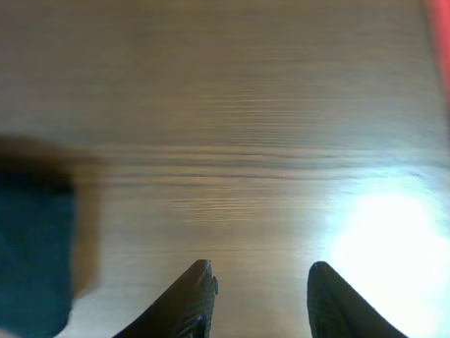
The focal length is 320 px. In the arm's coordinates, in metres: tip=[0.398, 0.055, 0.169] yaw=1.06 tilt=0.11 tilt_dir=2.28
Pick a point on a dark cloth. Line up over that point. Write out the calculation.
Dark cloth: pixel (10, 208)
Going straight down, the gripper lands at: (252, 134)
Gap right in the picture ≈ -0.198 m
Gap up in the picture ≈ -0.057 m
Picture right, in the arm's axes = (cos(yaw), sin(yaw)) = (cos(1.06), sin(1.06)) = (0.489, 0.872)
Picture up, in the arm's axes = (-sin(yaw), cos(yaw)) = (-0.872, 0.489)
Move = gap right * picture right + gap up * picture up = -0.198 * (0.489, 0.872) + (-0.057) * (-0.872, 0.489) = (-0.047, -0.201) m
Goal = tip + move = (0.398, 0.055) + (-0.047, -0.201) = (0.351, -0.146) m
Length of the move = sqrt((-0.047)^2 + (-0.201)^2) = 0.206 m
Lined up already (within 0.02 m)? 0.206 >= 0.02, so no
